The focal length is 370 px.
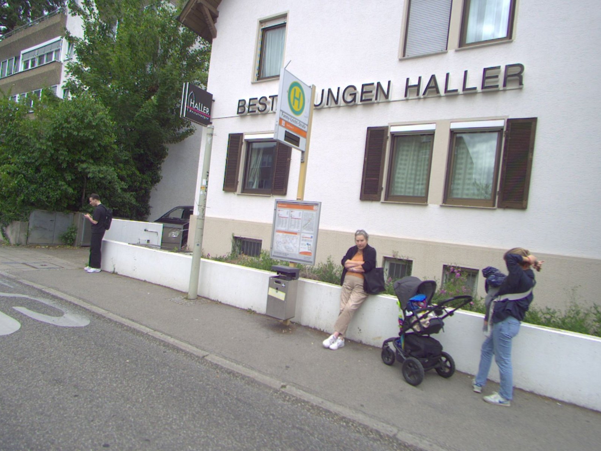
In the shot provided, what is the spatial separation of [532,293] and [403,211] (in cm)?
452

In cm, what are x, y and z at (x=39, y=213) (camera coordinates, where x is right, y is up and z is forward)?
(-822, 36, 1151)

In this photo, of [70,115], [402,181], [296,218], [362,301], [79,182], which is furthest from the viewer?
[79,182]

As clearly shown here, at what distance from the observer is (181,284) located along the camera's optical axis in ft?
23.4

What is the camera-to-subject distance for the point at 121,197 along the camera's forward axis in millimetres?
13466

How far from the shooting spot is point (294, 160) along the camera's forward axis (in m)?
9.64

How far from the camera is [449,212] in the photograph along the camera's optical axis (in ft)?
24.8

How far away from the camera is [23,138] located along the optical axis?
11584 mm

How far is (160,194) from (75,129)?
678cm

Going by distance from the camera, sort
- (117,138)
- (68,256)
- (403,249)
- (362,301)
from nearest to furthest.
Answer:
(362,301), (403,249), (68,256), (117,138)

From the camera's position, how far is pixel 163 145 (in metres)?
17.7

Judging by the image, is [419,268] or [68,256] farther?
[68,256]

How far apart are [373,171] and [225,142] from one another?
484cm

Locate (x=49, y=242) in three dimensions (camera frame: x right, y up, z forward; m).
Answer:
(-8.10, -0.54, 11.77)

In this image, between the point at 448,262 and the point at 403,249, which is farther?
the point at 403,249

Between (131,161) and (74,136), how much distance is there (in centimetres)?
333

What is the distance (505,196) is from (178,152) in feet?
50.7

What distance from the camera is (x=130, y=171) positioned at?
566 inches

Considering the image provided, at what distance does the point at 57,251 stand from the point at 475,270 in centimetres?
1141

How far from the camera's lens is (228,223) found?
10607 millimetres

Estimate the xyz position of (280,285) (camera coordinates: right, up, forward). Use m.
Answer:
(-0.28, -0.82, 5.22)

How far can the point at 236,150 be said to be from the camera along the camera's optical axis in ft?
34.8

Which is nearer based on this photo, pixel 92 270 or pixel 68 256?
pixel 92 270
